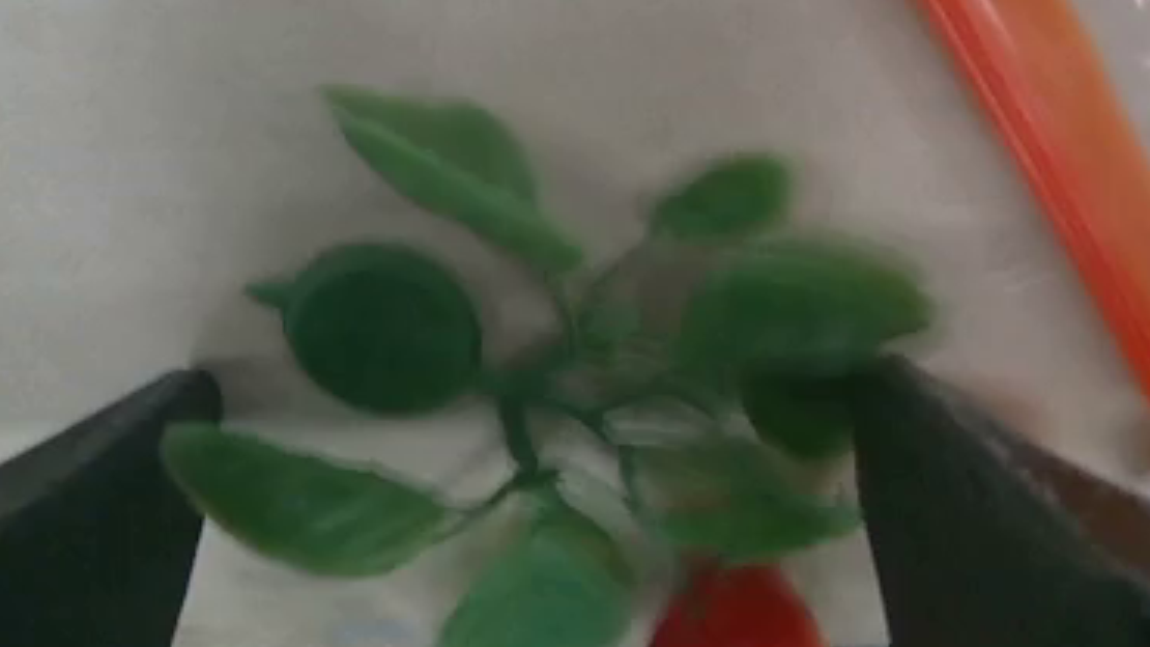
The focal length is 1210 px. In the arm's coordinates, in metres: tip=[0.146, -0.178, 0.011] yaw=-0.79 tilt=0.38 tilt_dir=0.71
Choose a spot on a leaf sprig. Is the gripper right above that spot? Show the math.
Leaf sprig: pixel (582, 359)
Spot straight below the gripper: (529, 384)
Gap right in the image ~ 0.007 m
Gap up in the image ~ 0.004 m
Image right, in the arm's axes = (cos(yaw), sin(yaw)) = (cos(-0.79), sin(-0.79)) = (0.704, -0.710)
Image up, in the arm's axes = (-sin(yaw), cos(yaw)) = (0.710, 0.704)
Move = gap right * image right + gap up * image up = 0.007 * (0.704, -0.710) + 0.004 * (0.710, 0.704) = (0.008, -0.002) m
New position = tip + move = (0.146, -0.178) + (0.008, -0.002) = (0.154, -0.180) m
Length of the move = sqrt(0.008**2 + (-0.002)**2) = 0.008 m
Lined up (within 0.02 m)? 0.008 < 0.02, so yes
